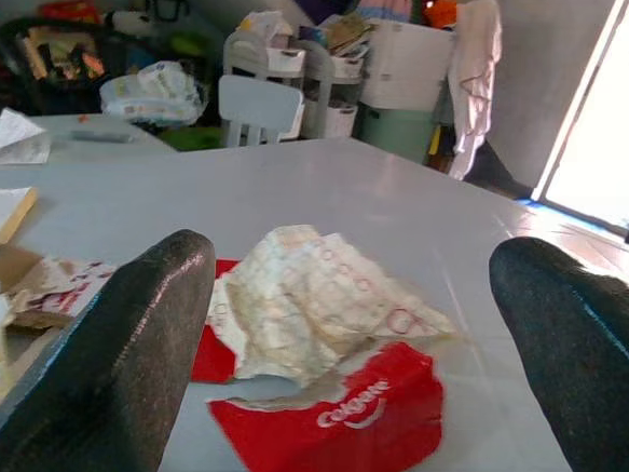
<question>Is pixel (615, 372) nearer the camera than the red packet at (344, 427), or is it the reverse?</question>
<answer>Going with pixel (615, 372).</answer>
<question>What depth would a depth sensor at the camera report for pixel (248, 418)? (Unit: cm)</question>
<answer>Looks like 18.6 cm.</answer>
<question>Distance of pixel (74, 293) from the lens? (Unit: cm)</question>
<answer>28.5 cm or so.</answer>
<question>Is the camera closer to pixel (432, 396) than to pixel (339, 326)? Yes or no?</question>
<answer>Yes.</answer>
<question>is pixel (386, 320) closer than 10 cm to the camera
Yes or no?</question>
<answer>No.</answer>
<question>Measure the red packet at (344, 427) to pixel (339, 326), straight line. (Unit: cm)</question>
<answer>Roughly 8.6 cm in a straight line.</answer>
